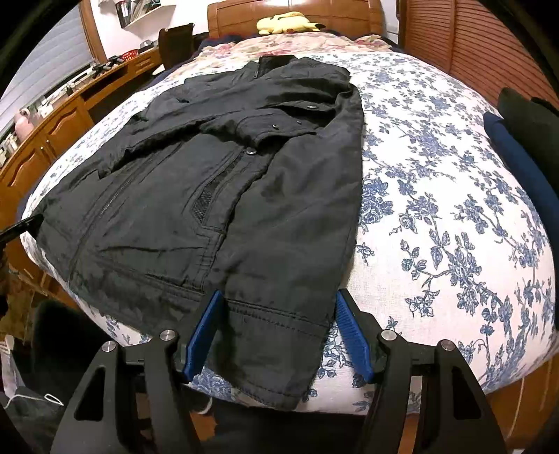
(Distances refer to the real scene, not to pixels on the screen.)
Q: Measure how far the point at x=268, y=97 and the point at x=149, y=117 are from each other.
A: 24.4 cm.
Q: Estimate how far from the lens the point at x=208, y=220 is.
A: 15.1 cm.
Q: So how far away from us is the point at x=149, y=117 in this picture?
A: 30.5 cm.
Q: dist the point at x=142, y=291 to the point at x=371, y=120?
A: 28.5 cm.
